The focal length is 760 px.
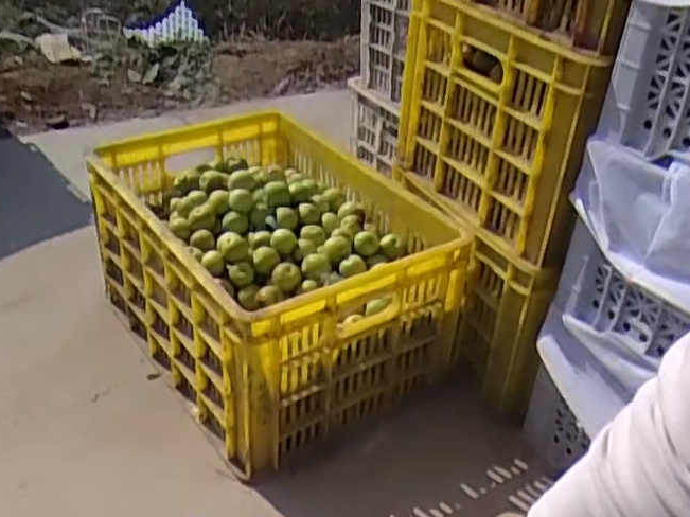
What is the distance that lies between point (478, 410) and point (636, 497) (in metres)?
0.802

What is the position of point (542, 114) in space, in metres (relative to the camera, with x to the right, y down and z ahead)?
(0.232, -0.169, 0.902)

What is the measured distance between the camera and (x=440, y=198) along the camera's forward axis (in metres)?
1.141

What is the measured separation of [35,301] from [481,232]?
77.1cm

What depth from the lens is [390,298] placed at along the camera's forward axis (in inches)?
40.31

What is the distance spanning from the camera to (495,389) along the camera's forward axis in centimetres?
112.9

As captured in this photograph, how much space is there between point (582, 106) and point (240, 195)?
21.26 inches

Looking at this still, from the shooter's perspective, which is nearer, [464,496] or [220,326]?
[220,326]

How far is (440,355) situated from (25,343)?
0.660 metres

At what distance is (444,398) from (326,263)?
27.7 cm

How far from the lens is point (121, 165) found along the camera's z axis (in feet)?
4.134

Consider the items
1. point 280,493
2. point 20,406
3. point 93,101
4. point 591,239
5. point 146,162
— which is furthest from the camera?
point 93,101

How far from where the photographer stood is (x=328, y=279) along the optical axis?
108.1cm

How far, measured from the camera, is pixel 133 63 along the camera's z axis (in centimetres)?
232.9

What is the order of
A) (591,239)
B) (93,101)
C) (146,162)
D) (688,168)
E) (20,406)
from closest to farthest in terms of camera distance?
(688,168) → (591,239) → (20,406) → (146,162) → (93,101)

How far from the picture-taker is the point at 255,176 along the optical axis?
1257mm

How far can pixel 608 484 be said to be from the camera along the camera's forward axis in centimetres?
37.4

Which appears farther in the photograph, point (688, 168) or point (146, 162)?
point (146, 162)

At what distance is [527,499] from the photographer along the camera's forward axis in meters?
1.031

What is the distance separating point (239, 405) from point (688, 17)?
66.4cm

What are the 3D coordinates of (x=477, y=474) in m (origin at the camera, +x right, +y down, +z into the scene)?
(0.184, 0.300, 1.066)

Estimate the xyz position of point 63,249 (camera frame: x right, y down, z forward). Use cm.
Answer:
(-52.4, -1.7, 141.9)

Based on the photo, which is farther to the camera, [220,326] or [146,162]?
[146,162]
